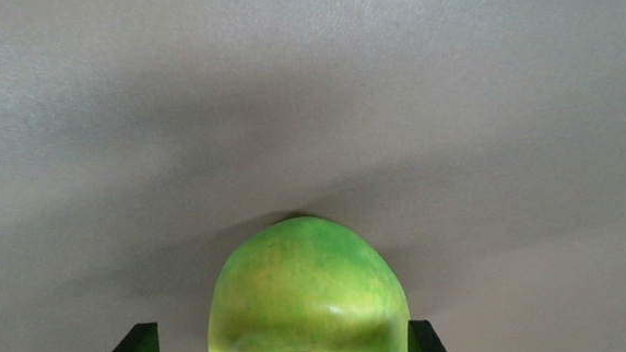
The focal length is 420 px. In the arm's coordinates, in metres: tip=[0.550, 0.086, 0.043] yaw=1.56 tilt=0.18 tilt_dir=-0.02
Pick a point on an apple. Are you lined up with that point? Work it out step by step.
Apple: at (307, 321)
Going straight down, the gripper lands at: (283, 329)
Error right in the image ≈ 0.010 m
Error up in the image ≈ 0.017 m
Image right, in the arm's axes = (cos(yaw), sin(yaw)) = (cos(1.56), sin(1.56)) = (0.011, 1.000)
Image up, in the arm's axes = (-sin(yaw), cos(yaw)) = (-1.000, 0.011)
Move = error right · image right + error up · image up = 0.010 · (0.011, 1.000) + 0.017 · (-1.000, 0.011) = (-0.017, 0.010) m
Target = tip + move = (0.550, 0.086) + (-0.017, 0.010) = (0.533, 0.096) m
Distance to move = √((-0.017)² + 0.010²) = 0.01972 m
Lined up (within 0.02 m)? 0.01972 < 0.02, so yes
